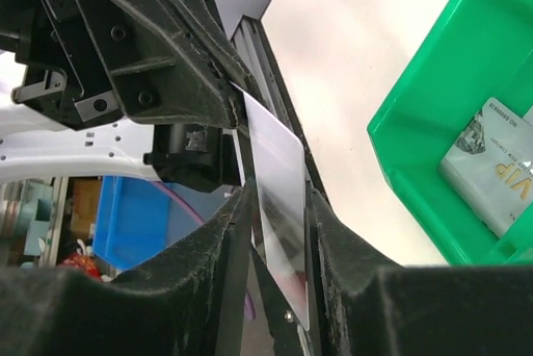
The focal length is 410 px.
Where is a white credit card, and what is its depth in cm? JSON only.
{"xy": [500, 162], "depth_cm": 26.6}
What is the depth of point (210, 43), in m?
0.140
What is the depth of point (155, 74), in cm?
17.5
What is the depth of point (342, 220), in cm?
39.1
